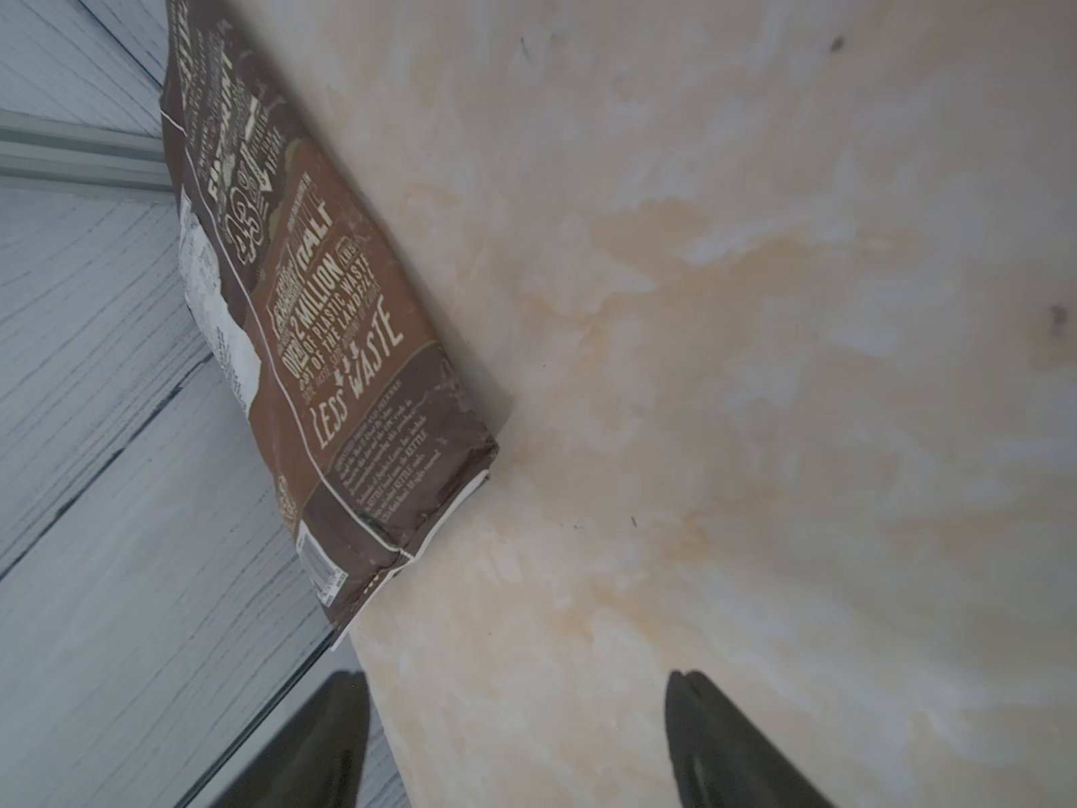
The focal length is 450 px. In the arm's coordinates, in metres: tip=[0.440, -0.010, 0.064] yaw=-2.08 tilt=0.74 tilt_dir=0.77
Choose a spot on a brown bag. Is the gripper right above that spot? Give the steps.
Brown bag: at (324, 328)
Spot straight below the gripper: (619, 567)
Error right in the picture ~ -0.135 m
Error up in the picture ~ 0.059 m
Picture right, in the arm's axes = (cos(yaw), sin(yaw)) = (cos(-2.08), sin(-2.08)) = (-0.487, -0.873)
Picture up, in the arm's axes = (-sin(yaw), cos(yaw)) = (0.873, -0.487)
Move = error right * picture right + error up * picture up = -0.135 * (-0.487, -0.873) + 0.059 * (0.873, -0.487) = (0.117, 0.089) m
Target = tip + move = (0.440, -0.010) + (0.117, 0.089) = (0.557, 0.079) m
Distance to move = sqrt(0.117**2 + 0.089**2) = 0.147 m
Lined up (within 0.02 m)? 0.147 >= 0.02, so no
